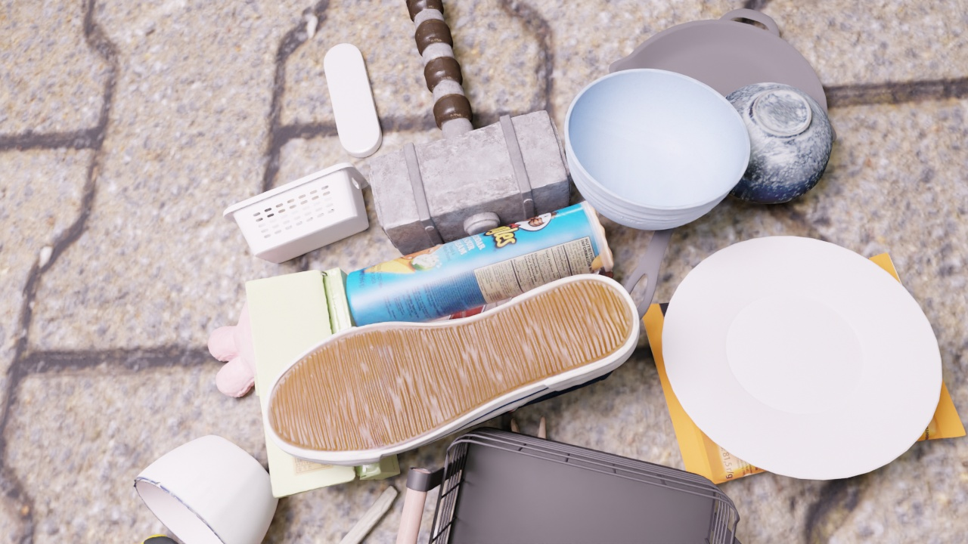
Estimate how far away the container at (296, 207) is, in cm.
66.6
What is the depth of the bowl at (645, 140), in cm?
58.7
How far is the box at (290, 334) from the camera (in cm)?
59.8
